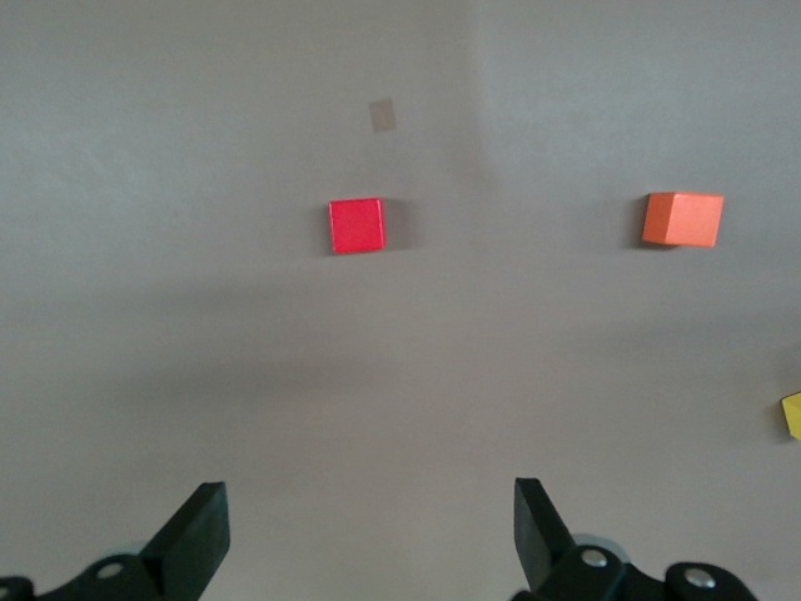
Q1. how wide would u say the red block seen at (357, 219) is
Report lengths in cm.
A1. around 4.9 cm

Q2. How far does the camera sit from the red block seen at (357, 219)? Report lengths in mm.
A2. around 457 mm

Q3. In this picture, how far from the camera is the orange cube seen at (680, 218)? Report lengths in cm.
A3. around 45.5 cm

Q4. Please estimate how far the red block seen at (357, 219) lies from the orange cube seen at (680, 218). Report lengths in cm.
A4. around 30.5 cm

